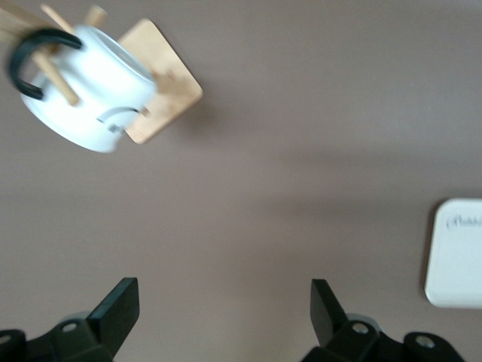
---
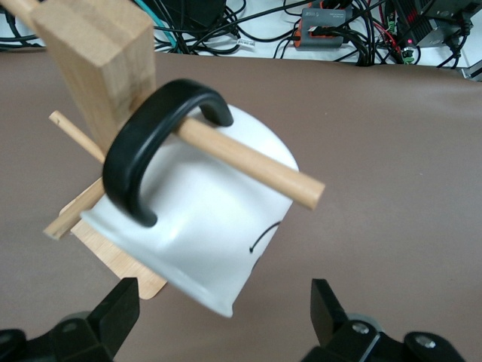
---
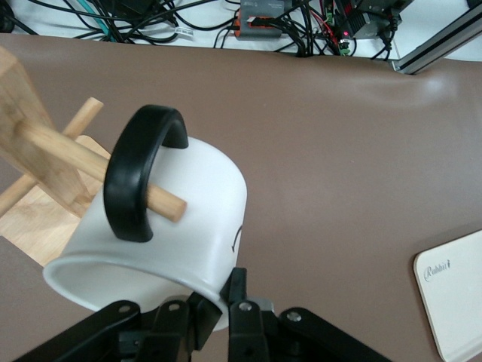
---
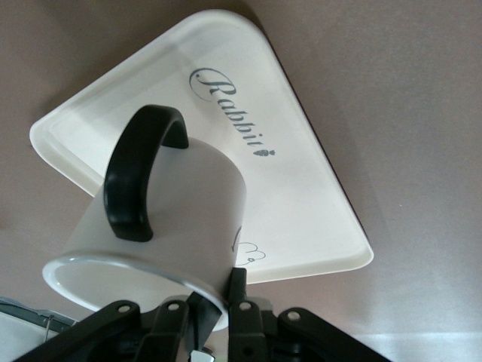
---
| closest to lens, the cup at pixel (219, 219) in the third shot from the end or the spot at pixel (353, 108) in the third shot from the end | the cup at pixel (219, 219) in the third shot from the end |
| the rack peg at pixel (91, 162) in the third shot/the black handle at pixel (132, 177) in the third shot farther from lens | the rack peg |
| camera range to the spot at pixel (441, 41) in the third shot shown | 0.613 m |
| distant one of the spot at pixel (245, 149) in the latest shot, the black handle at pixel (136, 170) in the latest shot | the spot at pixel (245, 149) in the latest shot |
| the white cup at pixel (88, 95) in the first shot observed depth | 0.260 m |
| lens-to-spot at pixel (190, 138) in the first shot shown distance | 0.555 m |
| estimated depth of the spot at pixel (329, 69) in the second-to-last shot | 0.627 m |
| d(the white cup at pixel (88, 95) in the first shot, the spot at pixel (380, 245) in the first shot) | 0.562 m |
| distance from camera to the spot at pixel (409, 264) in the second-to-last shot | 0.591 m |
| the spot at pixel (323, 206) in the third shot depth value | 0.546 m |
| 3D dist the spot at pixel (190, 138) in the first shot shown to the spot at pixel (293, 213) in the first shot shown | 0.247 m |
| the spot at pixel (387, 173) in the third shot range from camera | 0.623 m |
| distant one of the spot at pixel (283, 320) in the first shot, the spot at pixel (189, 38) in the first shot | the spot at pixel (283, 320) in the first shot |
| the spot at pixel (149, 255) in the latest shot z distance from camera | 0.122 m |
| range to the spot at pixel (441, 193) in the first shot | 0.562 m |
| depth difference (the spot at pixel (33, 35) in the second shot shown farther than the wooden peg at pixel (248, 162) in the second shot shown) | 0.304 m |
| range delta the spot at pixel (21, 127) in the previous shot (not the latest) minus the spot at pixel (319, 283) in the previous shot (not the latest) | -0.378 m |
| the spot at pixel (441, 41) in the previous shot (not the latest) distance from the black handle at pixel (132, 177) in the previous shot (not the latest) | 0.743 m |
